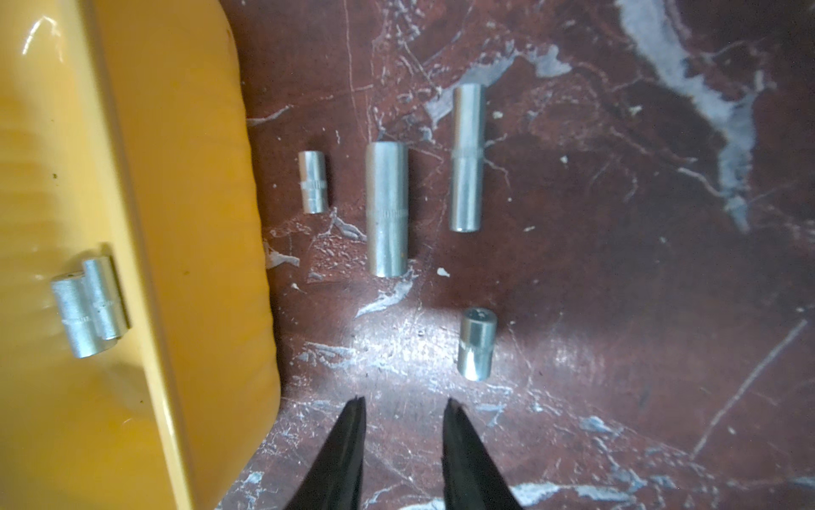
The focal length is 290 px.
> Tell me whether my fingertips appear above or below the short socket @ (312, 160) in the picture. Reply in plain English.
The fingertips appear below the short socket @ (312, 160) in the picture.
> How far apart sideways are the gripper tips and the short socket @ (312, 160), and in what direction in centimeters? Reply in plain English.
For the fingers to line up with the short socket @ (312, 160), the hand should shift 3.8 cm left.
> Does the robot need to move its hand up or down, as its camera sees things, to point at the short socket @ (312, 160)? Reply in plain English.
For the fingers to point right at the short socket @ (312, 160), the wrist-cam view says move up.
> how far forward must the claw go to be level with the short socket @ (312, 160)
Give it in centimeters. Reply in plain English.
Along the gripper's pointing direction, the short socket @ (312, 160) lies ahead of the fingertips by 5.9 cm.
